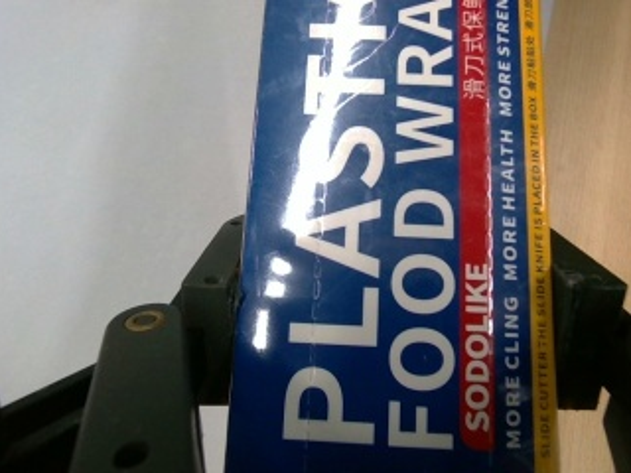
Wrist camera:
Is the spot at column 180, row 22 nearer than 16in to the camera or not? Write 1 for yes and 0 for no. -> 1
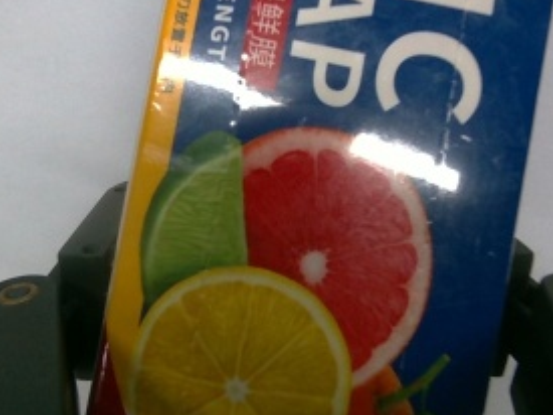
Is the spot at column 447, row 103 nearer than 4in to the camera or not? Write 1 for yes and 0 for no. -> 1
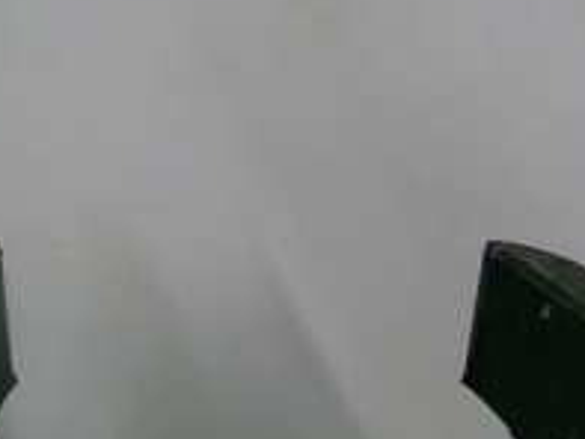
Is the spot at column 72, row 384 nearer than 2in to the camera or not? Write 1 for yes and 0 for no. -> 0
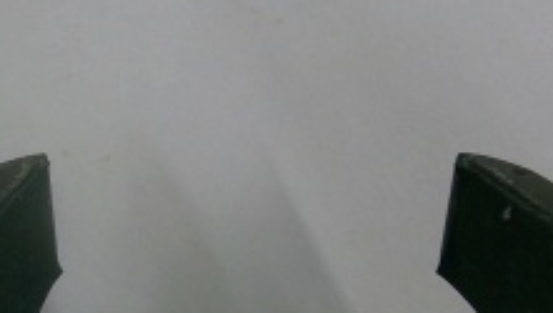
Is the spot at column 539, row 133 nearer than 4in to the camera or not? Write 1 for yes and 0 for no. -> 0
